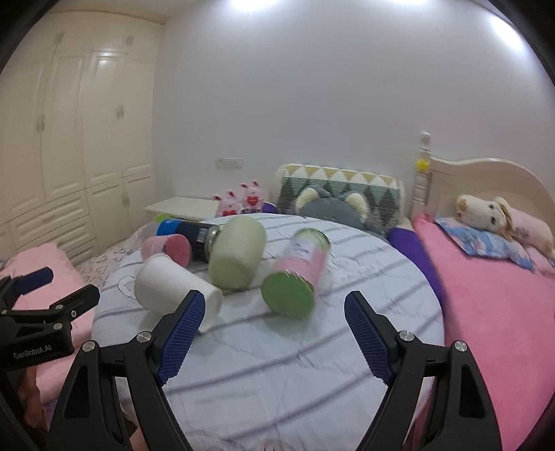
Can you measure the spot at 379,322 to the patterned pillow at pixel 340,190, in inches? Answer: roughly 42.1 inches
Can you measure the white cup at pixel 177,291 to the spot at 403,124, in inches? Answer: roughly 52.4 inches
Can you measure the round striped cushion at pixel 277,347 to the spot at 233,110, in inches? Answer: roughly 60.9 inches
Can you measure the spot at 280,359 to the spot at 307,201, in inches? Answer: roughly 36.6 inches
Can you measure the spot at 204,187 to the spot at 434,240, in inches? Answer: roughly 65.3 inches
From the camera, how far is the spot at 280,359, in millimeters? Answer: 188 millimeters from the camera.
